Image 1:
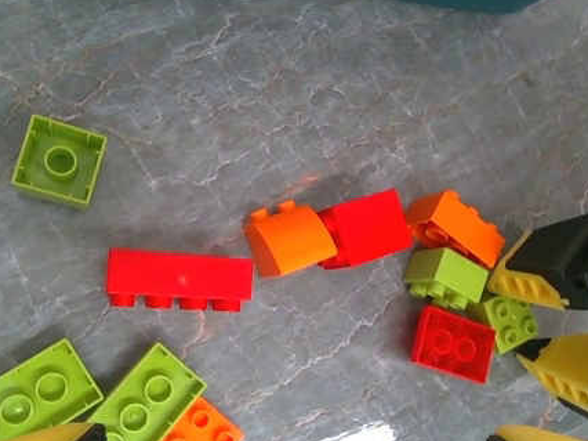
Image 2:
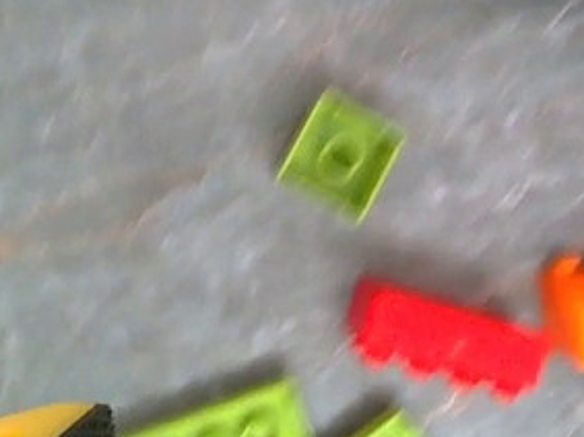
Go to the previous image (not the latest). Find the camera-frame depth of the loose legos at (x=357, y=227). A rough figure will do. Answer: 271 mm
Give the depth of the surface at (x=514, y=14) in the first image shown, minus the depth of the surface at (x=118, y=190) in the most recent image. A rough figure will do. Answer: 95 mm
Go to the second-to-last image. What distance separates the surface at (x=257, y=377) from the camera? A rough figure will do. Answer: 273 mm
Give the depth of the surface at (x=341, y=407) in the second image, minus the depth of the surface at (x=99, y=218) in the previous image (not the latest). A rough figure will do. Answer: 38 mm
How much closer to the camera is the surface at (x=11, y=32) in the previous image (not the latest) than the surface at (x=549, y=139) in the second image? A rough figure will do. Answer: 45 mm
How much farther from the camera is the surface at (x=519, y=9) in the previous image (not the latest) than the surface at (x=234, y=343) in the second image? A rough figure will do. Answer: 65 mm
